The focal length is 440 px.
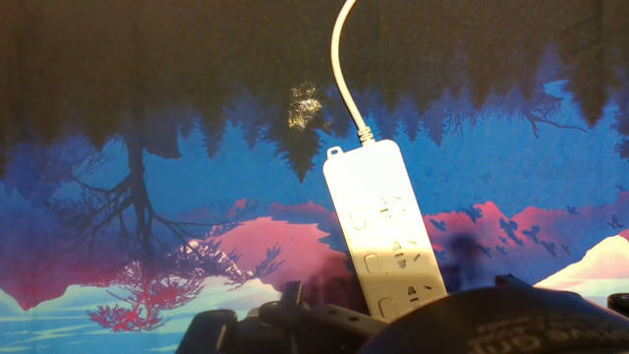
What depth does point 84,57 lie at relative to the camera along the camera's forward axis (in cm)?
42.7

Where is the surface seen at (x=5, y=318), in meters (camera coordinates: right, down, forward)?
(-0.309, 0.136, 0.434)

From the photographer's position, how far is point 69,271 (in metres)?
0.432

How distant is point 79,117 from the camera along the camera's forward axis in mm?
429

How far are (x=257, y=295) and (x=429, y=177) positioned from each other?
201mm

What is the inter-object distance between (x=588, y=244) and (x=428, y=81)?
0.721 ft

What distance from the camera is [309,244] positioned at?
428 mm

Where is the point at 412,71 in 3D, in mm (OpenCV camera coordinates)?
(87, -103, 426)

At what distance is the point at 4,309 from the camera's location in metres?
0.434

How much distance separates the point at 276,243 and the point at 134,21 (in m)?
0.252

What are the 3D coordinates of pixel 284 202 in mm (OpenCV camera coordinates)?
(-35, 22, 428)

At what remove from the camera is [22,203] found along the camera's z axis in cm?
43.1

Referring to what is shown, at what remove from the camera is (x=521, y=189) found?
0.428 meters

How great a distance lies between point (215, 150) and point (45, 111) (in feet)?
0.549

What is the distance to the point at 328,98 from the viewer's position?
0.426m

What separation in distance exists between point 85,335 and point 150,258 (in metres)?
0.099

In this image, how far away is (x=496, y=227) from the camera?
16.90 inches

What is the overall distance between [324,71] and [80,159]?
25.0 centimetres
